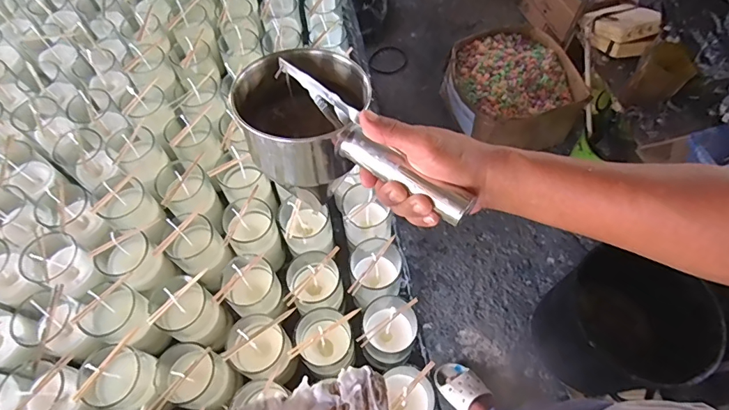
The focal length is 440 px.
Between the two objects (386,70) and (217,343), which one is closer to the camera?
(217,343)

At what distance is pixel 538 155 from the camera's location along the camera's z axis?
1.169 ft

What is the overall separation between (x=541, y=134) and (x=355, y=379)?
1268 millimetres

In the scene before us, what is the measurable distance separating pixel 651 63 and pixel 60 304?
4.660 ft

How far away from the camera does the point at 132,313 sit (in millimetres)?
556

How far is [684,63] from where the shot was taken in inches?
46.62

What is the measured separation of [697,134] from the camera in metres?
1.115

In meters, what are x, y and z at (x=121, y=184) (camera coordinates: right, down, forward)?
(-0.330, -0.028, 0.602)

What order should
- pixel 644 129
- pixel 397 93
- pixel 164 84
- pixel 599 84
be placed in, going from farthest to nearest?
pixel 397 93
pixel 599 84
pixel 644 129
pixel 164 84

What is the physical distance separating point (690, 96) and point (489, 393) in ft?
3.317

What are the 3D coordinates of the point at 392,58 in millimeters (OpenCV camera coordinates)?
(110, -583, 1766)

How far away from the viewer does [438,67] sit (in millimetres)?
1740

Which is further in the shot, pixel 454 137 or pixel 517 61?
pixel 517 61

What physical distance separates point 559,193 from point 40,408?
23.17 inches

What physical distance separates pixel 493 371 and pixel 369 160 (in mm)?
1057

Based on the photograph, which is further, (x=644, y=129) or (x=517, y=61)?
(x=517, y=61)

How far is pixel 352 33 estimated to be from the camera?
924mm

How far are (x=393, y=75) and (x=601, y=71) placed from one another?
28.45 inches

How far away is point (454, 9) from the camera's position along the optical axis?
1935 mm

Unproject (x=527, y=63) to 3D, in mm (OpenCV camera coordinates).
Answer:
(552, -479, 1495)

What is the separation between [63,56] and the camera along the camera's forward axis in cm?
77.0

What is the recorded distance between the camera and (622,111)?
133.3cm

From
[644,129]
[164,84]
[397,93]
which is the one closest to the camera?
[164,84]
